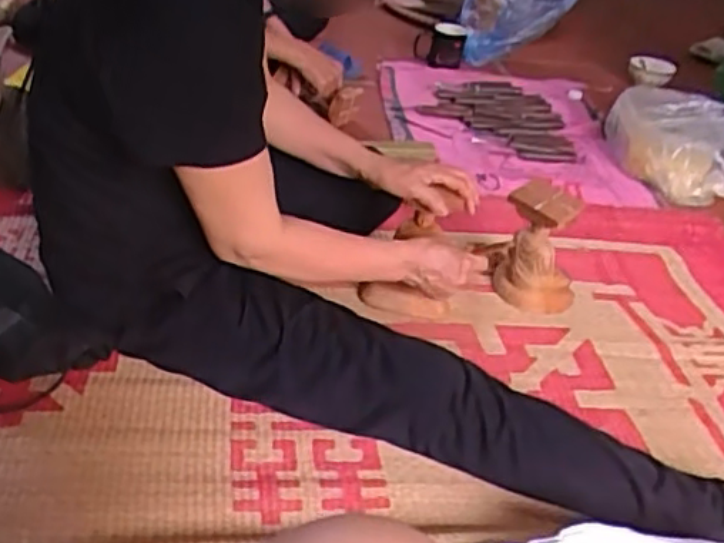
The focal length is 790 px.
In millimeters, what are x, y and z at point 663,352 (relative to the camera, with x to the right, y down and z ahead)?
(415, 111, 1172)

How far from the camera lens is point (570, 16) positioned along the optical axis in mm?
2233

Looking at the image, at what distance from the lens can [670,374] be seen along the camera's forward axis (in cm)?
113.5

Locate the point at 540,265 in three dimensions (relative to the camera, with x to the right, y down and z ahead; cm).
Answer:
(24.7, -0.9, 115.5)

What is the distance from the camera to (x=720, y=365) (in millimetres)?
1165

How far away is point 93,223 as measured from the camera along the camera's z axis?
2.687ft

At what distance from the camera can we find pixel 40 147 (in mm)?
790

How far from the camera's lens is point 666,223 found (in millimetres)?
1501

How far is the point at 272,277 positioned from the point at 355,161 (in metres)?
0.236

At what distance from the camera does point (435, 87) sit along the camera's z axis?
72.60 inches

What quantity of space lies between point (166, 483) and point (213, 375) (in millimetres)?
139

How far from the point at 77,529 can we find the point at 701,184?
1.330m

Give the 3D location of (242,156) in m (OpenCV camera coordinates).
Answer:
(-0.115, -0.111, 0.754)

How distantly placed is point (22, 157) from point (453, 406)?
0.747m

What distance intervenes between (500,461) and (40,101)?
0.613m

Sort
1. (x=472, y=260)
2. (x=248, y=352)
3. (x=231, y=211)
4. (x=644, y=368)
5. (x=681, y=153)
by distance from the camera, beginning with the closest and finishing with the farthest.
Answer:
(x=231, y=211) → (x=248, y=352) → (x=472, y=260) → (x=644, y=368) → (x=681, y=153)

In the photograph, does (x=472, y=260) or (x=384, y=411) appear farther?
(x=472, y=260)

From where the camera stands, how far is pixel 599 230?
140.1 cm

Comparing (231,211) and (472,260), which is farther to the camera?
(472,260)

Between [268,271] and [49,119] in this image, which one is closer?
[49,119]

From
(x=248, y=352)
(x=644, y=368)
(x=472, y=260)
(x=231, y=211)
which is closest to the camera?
(x=231, y=211)

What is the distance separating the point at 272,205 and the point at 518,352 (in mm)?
444

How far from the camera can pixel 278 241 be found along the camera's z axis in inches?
33.68
